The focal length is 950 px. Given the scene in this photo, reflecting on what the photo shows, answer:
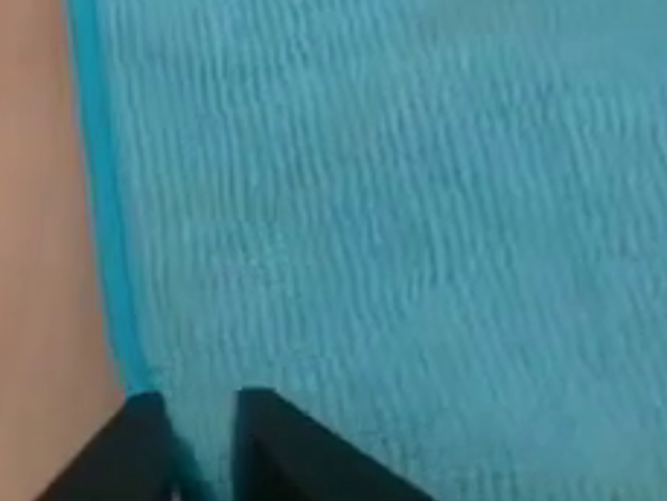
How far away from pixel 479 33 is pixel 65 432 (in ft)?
0.288

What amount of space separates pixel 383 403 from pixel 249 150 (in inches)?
1.68

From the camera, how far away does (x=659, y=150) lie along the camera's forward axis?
15.0 cm

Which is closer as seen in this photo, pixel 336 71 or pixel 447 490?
pixel 447 490

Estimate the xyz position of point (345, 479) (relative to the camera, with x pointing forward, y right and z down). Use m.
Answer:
(0.083, 0.001, 0.020)

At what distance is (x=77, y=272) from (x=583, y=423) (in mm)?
75

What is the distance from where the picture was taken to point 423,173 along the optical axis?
0.482 ft

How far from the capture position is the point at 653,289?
0.143 metres

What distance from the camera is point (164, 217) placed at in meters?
0.141

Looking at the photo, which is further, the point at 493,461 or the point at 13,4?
the point at 13,4

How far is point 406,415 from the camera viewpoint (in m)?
0.134

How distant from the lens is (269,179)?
145 mm

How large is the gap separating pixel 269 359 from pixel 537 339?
3.6 cm

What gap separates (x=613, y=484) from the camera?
0.132 metres

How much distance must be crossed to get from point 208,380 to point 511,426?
0.133ft

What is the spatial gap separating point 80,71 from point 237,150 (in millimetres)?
29

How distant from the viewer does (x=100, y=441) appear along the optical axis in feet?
0.286

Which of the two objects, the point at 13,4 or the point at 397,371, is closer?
the point at 397,371

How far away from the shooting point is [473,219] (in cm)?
14.5

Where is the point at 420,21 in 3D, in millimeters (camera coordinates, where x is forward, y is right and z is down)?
(155, 13, -36)

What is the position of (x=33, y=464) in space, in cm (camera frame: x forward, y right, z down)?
(13.4, -4.4, 3.2)
